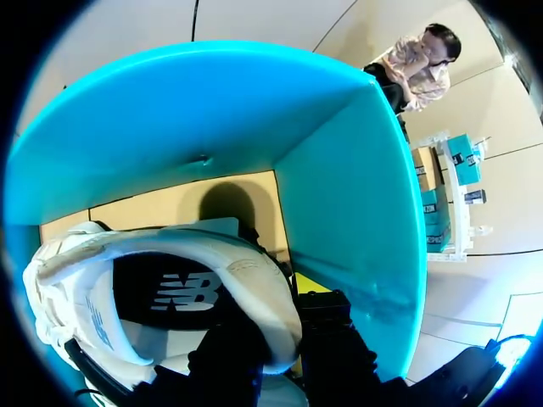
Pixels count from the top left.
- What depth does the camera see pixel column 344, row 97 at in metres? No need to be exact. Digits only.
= 0.07
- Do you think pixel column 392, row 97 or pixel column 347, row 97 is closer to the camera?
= pixel column 347, row 97
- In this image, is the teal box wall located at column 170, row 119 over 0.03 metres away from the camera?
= yep
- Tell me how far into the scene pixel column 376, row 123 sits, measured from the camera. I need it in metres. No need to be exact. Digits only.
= 0.06
